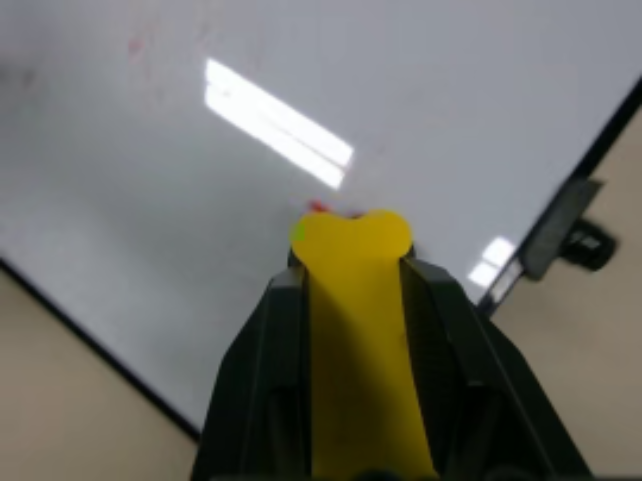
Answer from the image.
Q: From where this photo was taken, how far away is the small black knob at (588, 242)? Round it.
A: 0.12 m
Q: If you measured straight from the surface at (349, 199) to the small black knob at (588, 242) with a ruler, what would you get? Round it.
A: 0.08 m
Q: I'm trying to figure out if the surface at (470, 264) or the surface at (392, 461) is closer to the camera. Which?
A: the surface at (392, 461)
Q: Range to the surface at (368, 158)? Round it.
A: 0.13 m
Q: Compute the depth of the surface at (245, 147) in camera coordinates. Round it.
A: 0.14 m
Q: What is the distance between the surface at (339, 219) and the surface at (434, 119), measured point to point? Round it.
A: 0.06 m
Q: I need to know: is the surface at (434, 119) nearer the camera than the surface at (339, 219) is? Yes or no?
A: no
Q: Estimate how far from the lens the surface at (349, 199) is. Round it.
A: 0.13 m
